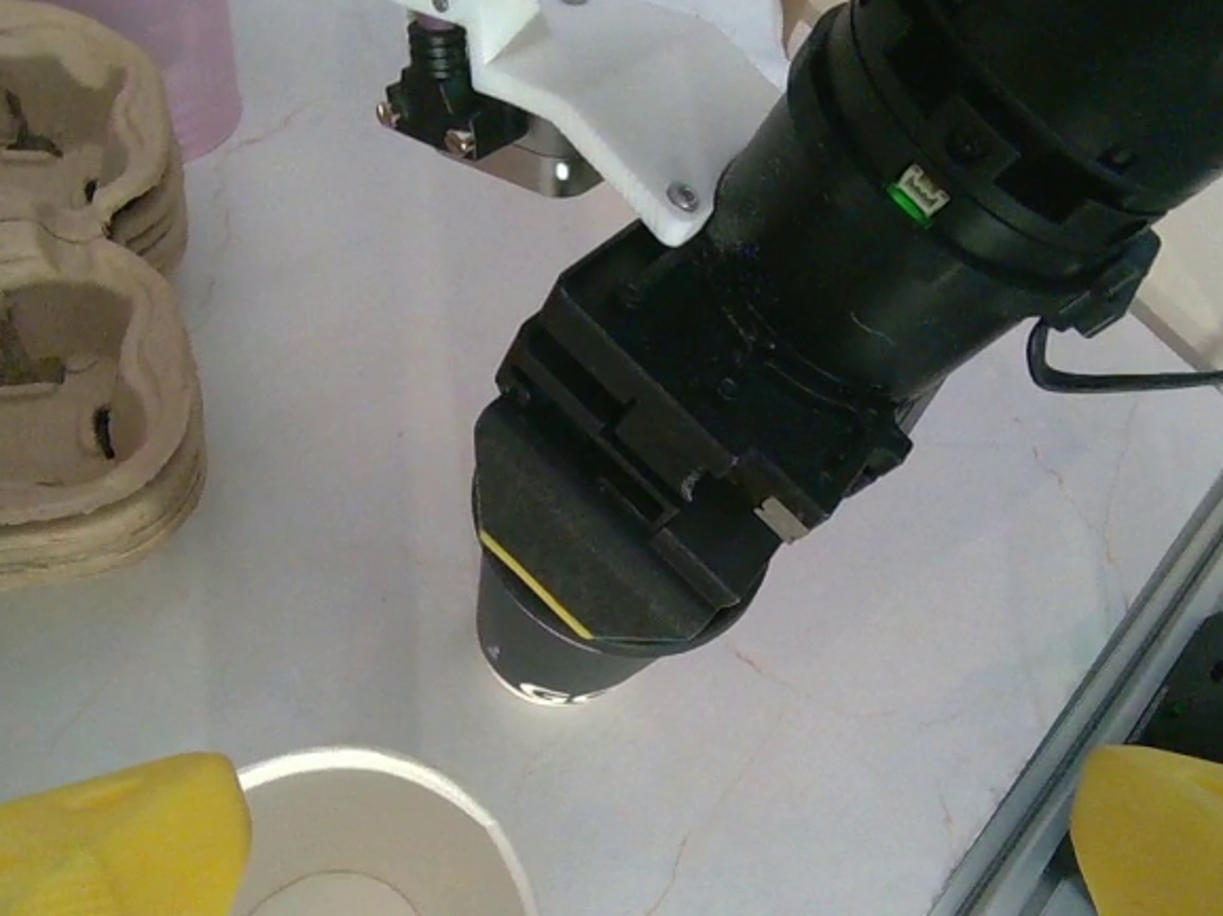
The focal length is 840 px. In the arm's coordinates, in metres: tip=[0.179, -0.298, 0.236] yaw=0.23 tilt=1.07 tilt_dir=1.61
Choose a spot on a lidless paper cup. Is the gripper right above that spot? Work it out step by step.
Lidless paper cup: pixel (379, 887)
Spot straight below the gripper: (498, 908)
Gap right in the image ≈ -0.023 m
Gap up in the image ≈ 0.015 m
Image right, in the arm's axes = (cos(yaw), sin(yaw)) = (cos(0.23), sin(0.23)) = (0.974, 0.228)
Image up, in the arm's axes = (-sin(yaw), cos(yaw)) = (-0.228, 0.974)
Move = gap right · image right + gap up · image up = -0.023 · (0.974, 0.228) + 0.015 · (-0.228, 0.974) = (-0.026, 0.009) m
Target = tip + move = (0.179, -0.298) + (-0.026, 0.009) = (0.153, -0.289) m
Distance to move = √((-0.026)² + 0.009²) = 0.028 m
Lined up (within 0.02 m)? 0.028 ≥ 0.02, so no
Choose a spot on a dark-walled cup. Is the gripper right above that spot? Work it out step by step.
Dark-walled cup: pixel (542, 658)
Spot straight below the gripper: (498, 908)
Gap right in the image ≈ 0.013 m
Gap up in the image ≈ 0.075 m
Image right, in the arm's axes = (cos(yaw), sin(yaw)) = (cos(0.23), sin(0.23)) = (0.974, 0.228)
Image up, in the arm's axes = (-sin(yaw), cos(yaw)) = (-0.228, 0.974)
Move = gap right · image right + gap up · image up = 0.013 · (0.974, 0.228) + 0.075 · (-0.228, 0.974) = (-0.004, 0.076) m
Target = tip + move = (0.179, -0.298) + (-0.004, 0.076) = (0.175, -0.222) m
Distance to move = √((-0.004)² + 0.076²) = 0.076 m
Lined up (within 0.02 m)? 0.076 ≥ 0.02, so no
